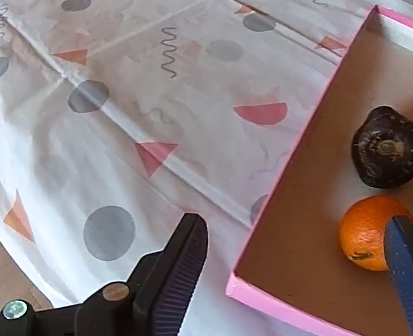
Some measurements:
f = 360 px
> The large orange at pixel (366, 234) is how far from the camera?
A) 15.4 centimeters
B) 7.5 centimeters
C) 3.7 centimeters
A
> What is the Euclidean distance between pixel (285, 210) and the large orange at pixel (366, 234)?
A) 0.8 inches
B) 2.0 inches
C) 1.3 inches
B
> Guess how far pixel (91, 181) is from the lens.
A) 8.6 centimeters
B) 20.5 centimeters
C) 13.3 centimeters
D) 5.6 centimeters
B
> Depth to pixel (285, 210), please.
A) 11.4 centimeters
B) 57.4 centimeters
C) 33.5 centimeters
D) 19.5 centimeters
D
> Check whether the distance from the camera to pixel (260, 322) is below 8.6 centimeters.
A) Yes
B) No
B
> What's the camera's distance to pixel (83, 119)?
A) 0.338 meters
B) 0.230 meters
B
